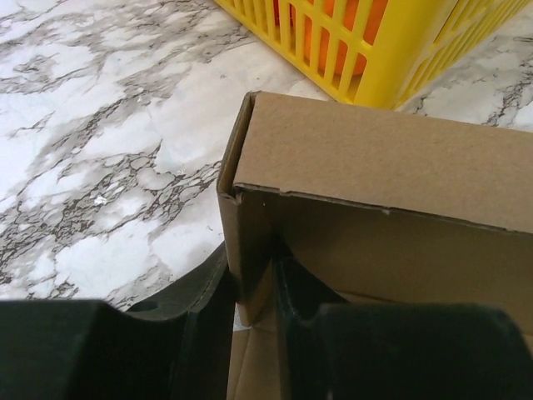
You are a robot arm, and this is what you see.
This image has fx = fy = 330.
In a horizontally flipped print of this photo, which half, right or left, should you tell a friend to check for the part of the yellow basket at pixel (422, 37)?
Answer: Left.
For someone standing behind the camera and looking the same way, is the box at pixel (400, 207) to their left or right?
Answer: Right.
